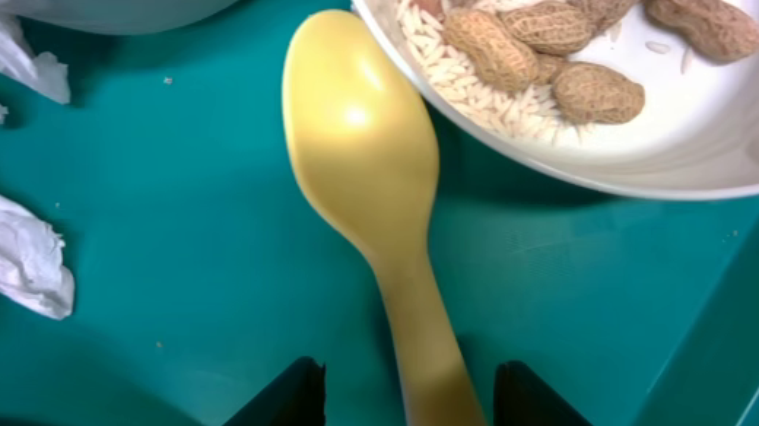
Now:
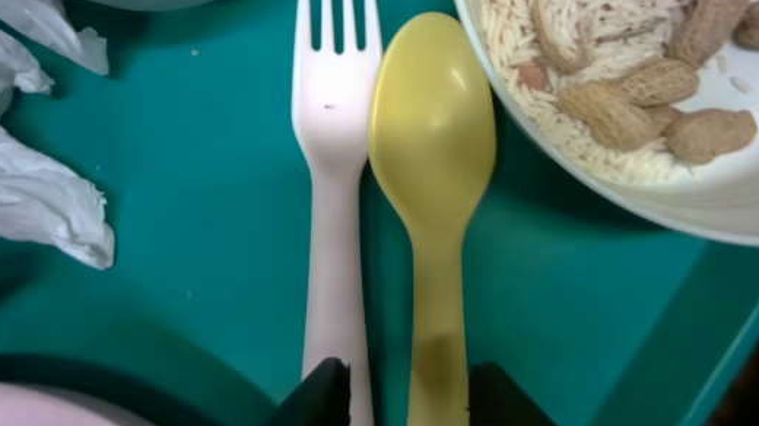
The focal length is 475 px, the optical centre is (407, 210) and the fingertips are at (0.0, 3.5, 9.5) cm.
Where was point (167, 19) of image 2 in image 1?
[138, 44]
